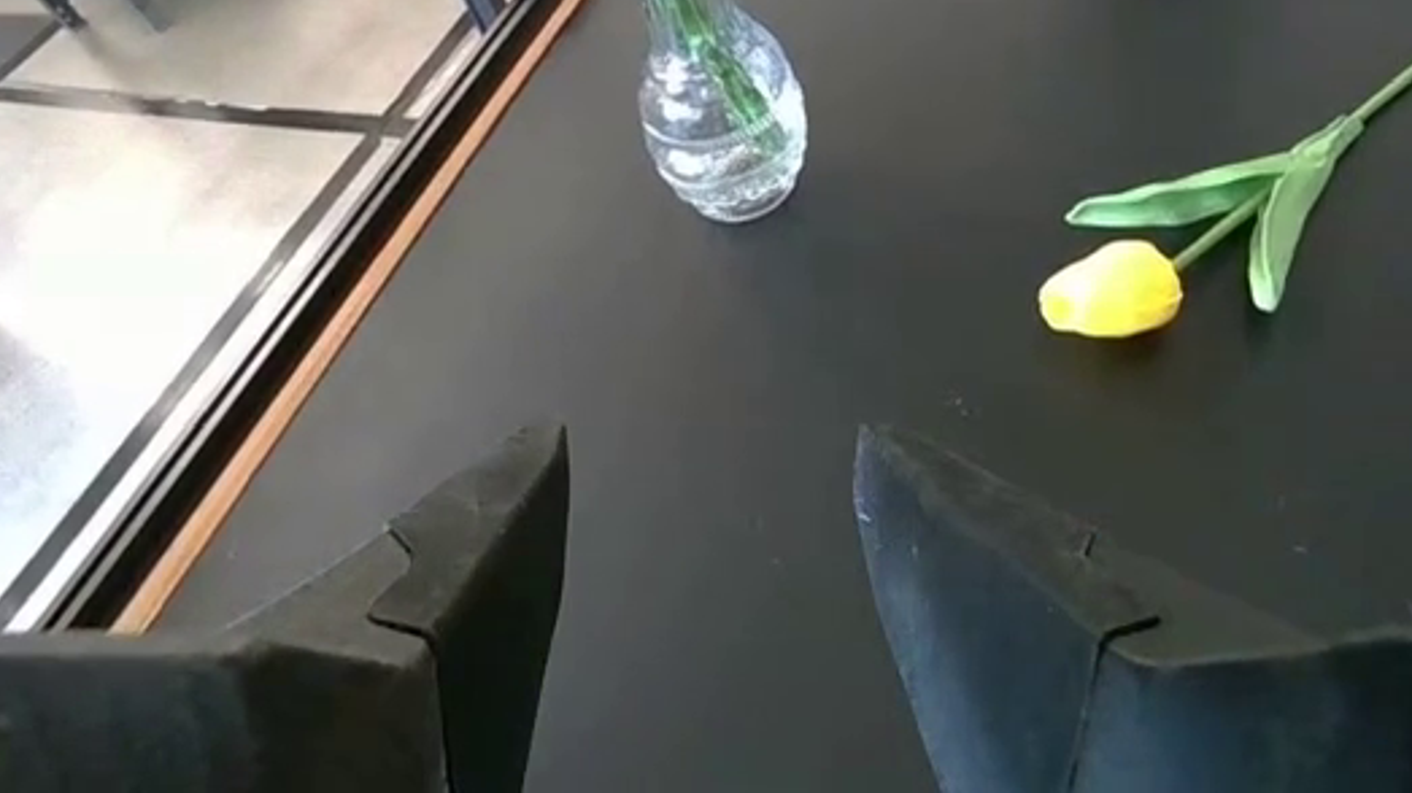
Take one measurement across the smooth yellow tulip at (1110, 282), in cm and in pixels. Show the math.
Actual size: about 3.3 cm
Edges: (1110, 244), (1110, 335)
Size in the image = 335 - 244 = 91 px
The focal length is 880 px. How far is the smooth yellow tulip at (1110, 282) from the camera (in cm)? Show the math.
Depth = focal length * actual size / size in the image = 880 * 3.3 / 91 = 31.9 cm
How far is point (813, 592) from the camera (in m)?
0.296
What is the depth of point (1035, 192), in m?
0.369
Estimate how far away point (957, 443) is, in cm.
31.2
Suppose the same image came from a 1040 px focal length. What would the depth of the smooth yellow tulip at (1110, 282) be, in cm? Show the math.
Depth = focal length * actual size / size in the image = 1040 * 3.3 / 91 = 37.7 cm
